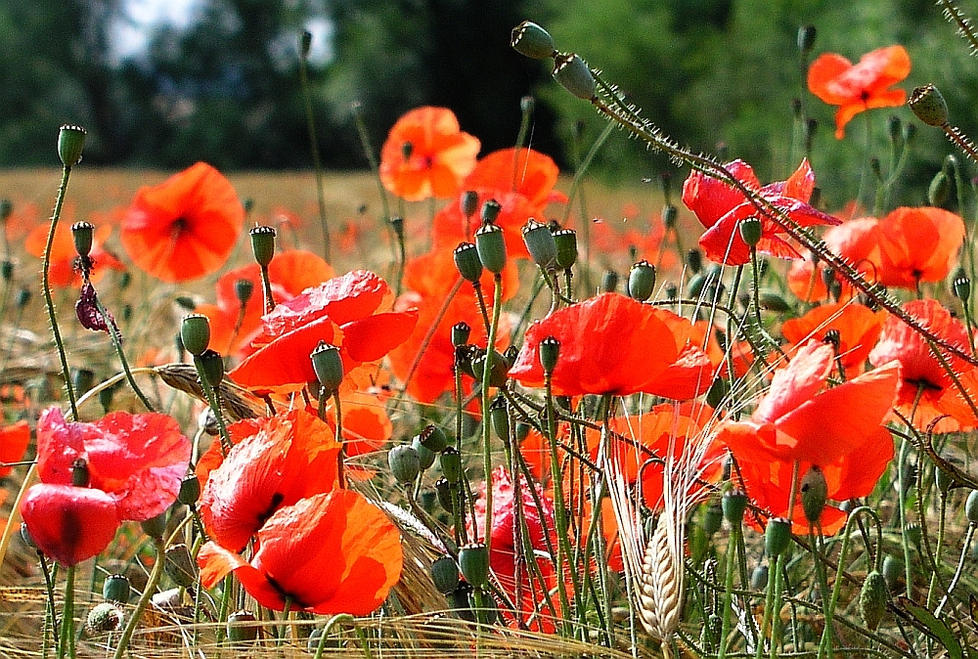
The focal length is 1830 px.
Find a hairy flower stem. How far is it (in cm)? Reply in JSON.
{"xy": [49, 300], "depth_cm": 73.5}
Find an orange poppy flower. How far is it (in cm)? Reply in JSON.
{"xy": [317, 556], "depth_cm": 61.4}
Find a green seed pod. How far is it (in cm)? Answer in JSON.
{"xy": [873, 599], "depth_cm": 66.8}
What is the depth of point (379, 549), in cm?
62.4
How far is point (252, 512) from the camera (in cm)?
64.4
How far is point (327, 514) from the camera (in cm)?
61.2
